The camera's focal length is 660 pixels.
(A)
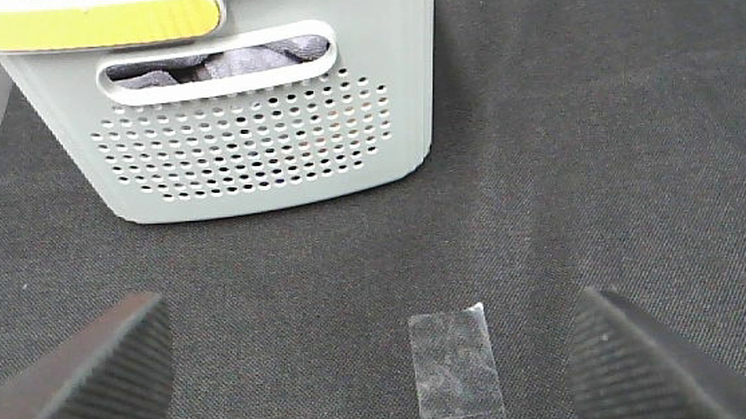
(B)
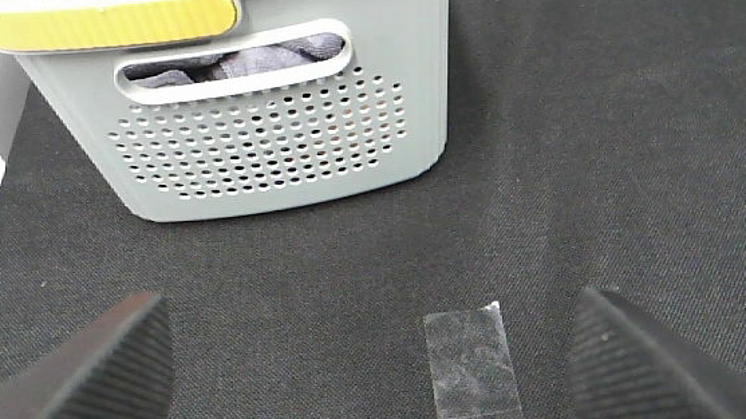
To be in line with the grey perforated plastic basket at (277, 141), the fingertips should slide 2.0 inches left.
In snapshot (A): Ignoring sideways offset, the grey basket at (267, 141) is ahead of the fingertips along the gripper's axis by 10.7 inches.
